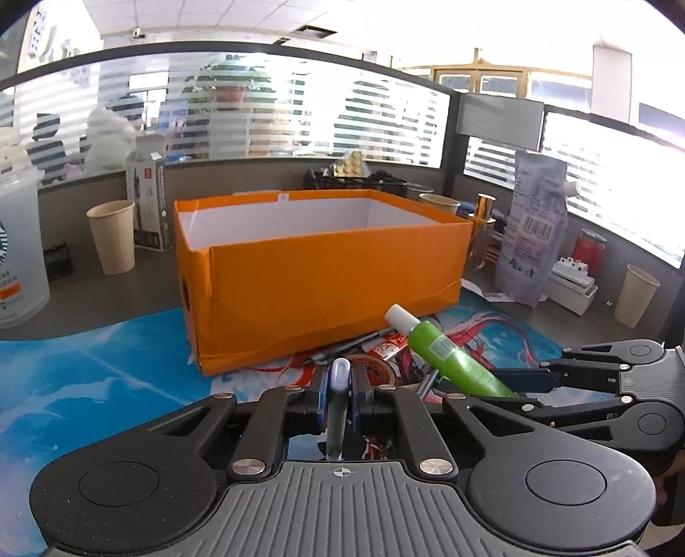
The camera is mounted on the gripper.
What distance is there between the pale pouch located at column 532, row 232 and the open orange box located at column 321, row 274, in centimeters? Just the number.
Answer:
32.1
Camera-to-small pale tube located at column 339, row 385 range, in centimeters? Just the number.
Answer:
11.6
Of the two, the surface at column 338, row 173 and the pale pouch located at column 532, row 232, which is closest to the camera?
Answer:
pale pouch located at column 532, row 232
